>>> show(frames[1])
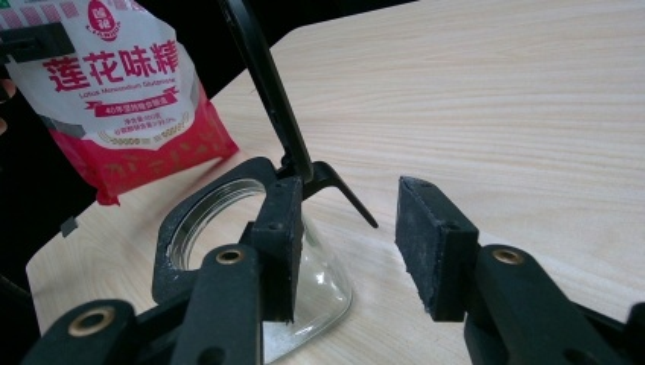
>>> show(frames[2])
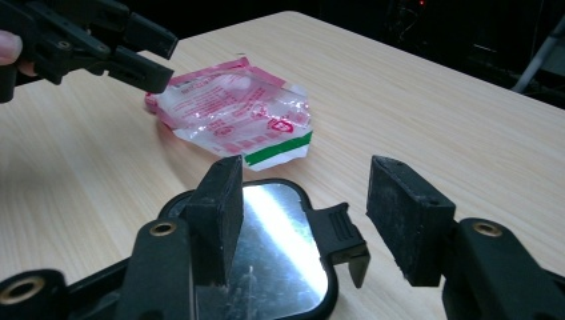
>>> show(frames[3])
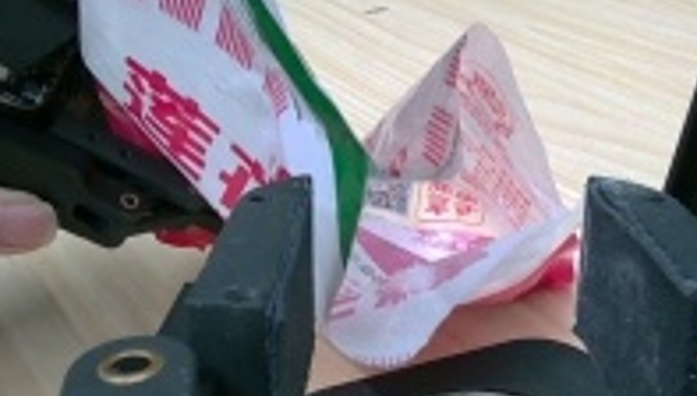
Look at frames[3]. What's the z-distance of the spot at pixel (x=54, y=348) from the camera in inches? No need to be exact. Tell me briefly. The spot at pixel (x=54, y=348) sits 11 inches from the camera.
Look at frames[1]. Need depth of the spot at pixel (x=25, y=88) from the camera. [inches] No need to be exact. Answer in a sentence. In camera coordinates, the spot at pixel (x=25, y=88) has a depth of 10 inches.
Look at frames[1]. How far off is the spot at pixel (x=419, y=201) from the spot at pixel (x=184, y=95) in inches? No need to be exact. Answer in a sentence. Measured in 3D, the distance from the spot at pixel (x=184, y=95) to the spot at pixel (x=419, y=201) is 11 inches.
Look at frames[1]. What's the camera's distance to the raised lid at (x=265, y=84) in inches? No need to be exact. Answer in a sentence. Measured from the camera, the raised lid at (x=265, y=84) is 4 inches away.
